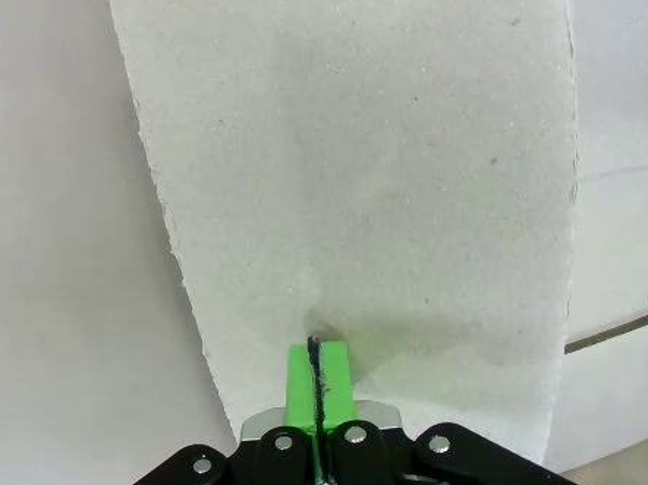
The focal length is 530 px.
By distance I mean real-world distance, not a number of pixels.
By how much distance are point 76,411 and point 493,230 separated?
24.3cm

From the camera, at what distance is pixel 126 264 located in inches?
8.85

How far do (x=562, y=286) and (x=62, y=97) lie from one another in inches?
7.51

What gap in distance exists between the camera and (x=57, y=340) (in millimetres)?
240

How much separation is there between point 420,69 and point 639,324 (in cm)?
24.3

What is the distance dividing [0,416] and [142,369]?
0.108 metres

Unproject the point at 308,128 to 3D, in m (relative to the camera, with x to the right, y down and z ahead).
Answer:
(-0.003, -0.028, 0.126)

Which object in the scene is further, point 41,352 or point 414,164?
point 41,352

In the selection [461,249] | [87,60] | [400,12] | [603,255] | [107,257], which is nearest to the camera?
[400,12]

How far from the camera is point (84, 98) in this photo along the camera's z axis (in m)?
0.191

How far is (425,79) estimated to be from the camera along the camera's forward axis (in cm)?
11.5

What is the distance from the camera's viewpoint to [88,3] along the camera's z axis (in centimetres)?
17.4

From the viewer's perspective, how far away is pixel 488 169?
12.1 centimetres

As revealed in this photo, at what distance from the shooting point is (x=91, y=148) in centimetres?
20.0

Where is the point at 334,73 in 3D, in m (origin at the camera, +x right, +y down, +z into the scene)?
(0.003, -0.039, 0.119)

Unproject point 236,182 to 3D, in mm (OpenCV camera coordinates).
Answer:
(-23, -16, 136)

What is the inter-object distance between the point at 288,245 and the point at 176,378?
0.148 meters

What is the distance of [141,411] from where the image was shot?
0.264 m

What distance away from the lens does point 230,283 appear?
15.0cm

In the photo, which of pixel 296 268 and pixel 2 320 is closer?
pixel 296 268

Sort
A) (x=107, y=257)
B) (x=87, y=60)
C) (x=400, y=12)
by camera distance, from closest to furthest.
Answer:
(x=400, y=12) < (x=87, y=60) < (x=107, y=257)

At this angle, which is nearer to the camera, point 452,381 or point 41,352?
point 452,381
